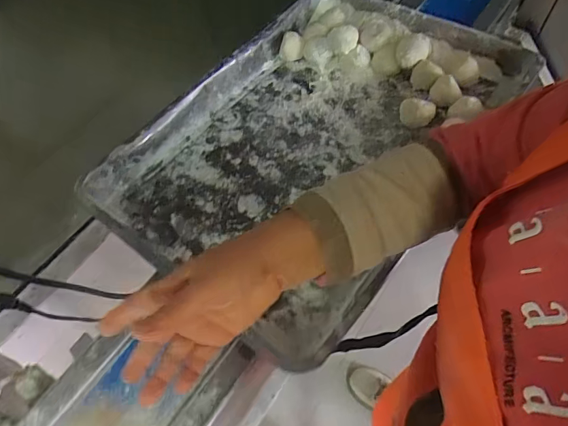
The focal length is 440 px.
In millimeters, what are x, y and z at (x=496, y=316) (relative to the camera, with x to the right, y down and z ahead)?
(121, 59, 259)

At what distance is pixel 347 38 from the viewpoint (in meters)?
0.713

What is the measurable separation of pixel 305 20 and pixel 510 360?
2.365ft

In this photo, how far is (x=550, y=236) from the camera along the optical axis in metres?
0.243

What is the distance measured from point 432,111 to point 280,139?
0.229m

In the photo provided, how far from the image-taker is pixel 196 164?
64.3cm

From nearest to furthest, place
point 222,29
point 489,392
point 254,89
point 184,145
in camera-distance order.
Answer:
point 489,392
point 184,145
point 254,89
point 222,29

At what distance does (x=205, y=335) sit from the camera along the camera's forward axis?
0.336 metres

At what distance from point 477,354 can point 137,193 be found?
497 mm

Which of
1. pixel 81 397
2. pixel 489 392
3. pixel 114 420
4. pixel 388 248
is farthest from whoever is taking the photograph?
pixel 81 397

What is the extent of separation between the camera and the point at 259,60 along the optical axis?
2.462 feet

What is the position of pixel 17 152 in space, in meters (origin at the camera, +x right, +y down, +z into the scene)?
(-0.999, -0.225, 1.572)

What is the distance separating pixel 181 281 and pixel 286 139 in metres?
0.396

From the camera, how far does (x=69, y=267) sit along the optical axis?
3.540 feet

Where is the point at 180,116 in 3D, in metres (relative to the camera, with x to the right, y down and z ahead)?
(-0.160, -0.148, 0.661)

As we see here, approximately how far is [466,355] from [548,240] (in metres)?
0.080

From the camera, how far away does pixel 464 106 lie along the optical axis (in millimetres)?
632

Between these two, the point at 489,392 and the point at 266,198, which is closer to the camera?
the point at 489,392

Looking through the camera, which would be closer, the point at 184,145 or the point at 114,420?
the point at 114,420

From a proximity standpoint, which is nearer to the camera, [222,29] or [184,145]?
[184,145]

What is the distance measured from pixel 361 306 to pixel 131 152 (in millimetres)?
380

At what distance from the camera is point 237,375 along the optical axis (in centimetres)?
47.6

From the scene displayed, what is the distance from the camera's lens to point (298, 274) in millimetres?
341
